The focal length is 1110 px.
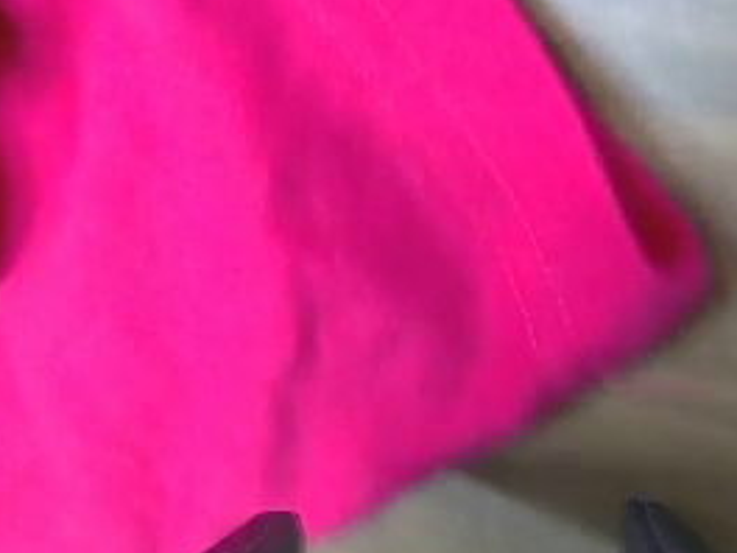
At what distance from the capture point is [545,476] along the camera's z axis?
6.00 inches

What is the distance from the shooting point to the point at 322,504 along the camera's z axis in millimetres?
171

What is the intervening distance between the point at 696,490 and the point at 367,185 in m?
0.059

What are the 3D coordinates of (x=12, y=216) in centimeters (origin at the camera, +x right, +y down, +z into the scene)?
(-5.6, -0.9, 18.5)

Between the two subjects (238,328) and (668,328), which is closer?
(668,328)

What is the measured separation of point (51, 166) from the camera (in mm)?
177

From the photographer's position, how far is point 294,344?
160 mm

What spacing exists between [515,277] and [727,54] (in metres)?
0.037

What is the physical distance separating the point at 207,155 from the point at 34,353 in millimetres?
59

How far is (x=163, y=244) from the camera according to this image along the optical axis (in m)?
0.168

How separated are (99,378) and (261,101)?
62 millimetres

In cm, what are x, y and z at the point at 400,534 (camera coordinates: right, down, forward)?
(0.5, 4.1, 17.2)

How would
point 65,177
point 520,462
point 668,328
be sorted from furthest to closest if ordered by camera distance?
point 65,177 > point 520,462 > point 668,328

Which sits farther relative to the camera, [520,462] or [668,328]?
[520,462]

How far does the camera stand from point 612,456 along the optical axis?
5.72 inches

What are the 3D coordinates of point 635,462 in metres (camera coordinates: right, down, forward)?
(0.036, 0.025, 0.143)

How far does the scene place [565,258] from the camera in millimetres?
134

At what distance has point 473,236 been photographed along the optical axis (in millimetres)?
140

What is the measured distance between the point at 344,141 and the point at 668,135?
0.138 feet

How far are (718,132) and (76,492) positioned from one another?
130mm

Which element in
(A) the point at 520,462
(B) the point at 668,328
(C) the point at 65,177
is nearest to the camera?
(B) the point at 668,328

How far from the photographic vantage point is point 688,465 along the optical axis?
139 mm
